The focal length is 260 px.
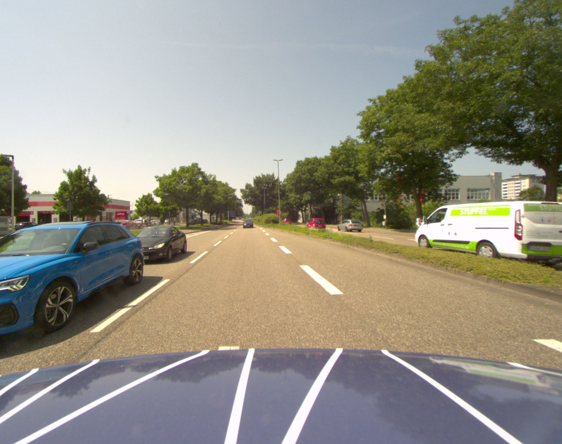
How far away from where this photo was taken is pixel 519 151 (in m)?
17.0

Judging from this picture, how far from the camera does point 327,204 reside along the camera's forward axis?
202 feet

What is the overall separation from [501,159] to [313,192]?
39.9 meters

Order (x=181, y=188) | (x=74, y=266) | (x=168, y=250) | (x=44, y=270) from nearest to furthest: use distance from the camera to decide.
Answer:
(x=44, y=270)
(x=74, y=266)
(x=168, y=250)
(x=181, y=188)

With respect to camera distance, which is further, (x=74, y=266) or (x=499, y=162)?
(x=499, y=162)

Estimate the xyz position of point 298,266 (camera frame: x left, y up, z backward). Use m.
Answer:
(-0.53, -1.50, -8.94)

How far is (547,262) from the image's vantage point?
7307 mm

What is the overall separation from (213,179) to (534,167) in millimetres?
36865

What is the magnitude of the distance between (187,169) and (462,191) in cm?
7148

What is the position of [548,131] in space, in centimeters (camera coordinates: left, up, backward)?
(-1398, 480, -1546)

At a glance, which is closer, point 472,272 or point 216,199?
point 472,272

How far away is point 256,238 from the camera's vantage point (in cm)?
2039

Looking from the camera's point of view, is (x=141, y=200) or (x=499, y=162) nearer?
(x=499, y=162)

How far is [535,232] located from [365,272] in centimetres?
438

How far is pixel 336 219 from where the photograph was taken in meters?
76.6

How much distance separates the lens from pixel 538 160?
57.8ft

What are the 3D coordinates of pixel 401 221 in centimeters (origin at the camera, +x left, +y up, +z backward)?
(-1856, 11, -4337)

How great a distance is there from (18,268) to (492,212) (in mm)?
11793

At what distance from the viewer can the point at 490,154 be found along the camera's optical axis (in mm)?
21936

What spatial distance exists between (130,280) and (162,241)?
4111 millimetres

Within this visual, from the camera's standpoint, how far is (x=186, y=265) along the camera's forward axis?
30.3 feet

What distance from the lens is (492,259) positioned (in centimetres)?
879

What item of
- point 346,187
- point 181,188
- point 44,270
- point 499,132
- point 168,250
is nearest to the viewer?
point 44,270
